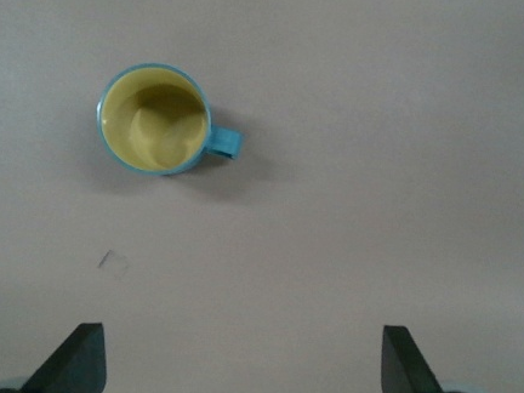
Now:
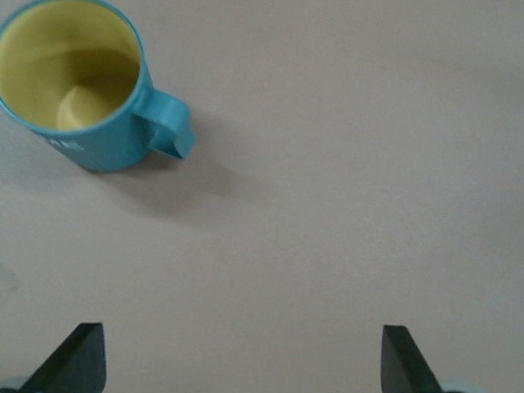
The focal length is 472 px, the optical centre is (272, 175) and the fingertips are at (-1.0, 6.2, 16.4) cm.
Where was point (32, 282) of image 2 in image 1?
[138, 261]
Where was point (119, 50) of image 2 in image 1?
[174, 85]
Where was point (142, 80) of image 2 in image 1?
[210, 123]
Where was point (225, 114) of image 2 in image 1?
[259, 113]
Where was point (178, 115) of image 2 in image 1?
[236, 141]
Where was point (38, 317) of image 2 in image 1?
[147, 286]
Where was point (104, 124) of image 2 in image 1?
[186, 162]
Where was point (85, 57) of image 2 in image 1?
[148, 90]
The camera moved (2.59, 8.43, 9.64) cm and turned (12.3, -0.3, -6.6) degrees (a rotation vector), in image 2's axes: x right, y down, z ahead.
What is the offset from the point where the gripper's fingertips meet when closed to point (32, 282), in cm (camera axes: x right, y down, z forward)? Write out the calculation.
Match in image 1: (138, 261)
Lens distortion: small
Without the rotation = (138, 261) rotated by (-12.3, 0.3, 6.6) degrees = (117, 354)
Shift in x = 117 - 32 = 85 px
Pixels from centre = 117 - 272 = -155 px
Depth = (focal length · move right - pixels from centre · move ahead) / shift = (472 · 2.59 - (-155) · 9.64) / 85 = (1222.48 - (-1494.2)) / 85 = 2716.68 / 85 = 32.0 cm
Right of the camera ≈ -16.5 cm
Down from the camera ≈ 7.3 cm
From the fingertips = (right, down, depth) - fingertips = (-16.5, 7.3, 32.0) - (-1.0, 6.2, 16.4) = (-15.5, 1.1, 15.6) cm
Between the fingers? no
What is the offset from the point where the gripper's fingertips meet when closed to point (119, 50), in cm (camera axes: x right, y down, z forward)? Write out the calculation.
Match in image 1: (174, 85)
Lens distortion: small
Without the rotation = (174, 85) rotated by (-12.3, 0.3, 6.6) degrees = (183, 177)
Shift in y = 177 - 50 = 127 px
Pixels from centre = 177 - 175 = 2 px
Depth = (focal length · move down - pixels from centre · move ahead) / shift = (472 · 8.43 - 2 · 9.64) / 127 = (3978.96 - 19.28) / 127 = 3959.68 / 127 = 31.2 cm
Right of the camera = (x - centre x) · depth / focal length = (119 - 272) · 31.2 / 472 = -10.1 cm
Down from the camera = (y - centre y) · depth / focal length = (50 - 175) · 31.2 / 472 = -8.3 cm
From the fingertips = (right, down, depth) - fingertips = (-10.1, -8.3, 31.2) - (-1.0, 6.2, 16.4) = (-9.1, -14.5, 14.8) cm
Between the fingers? no
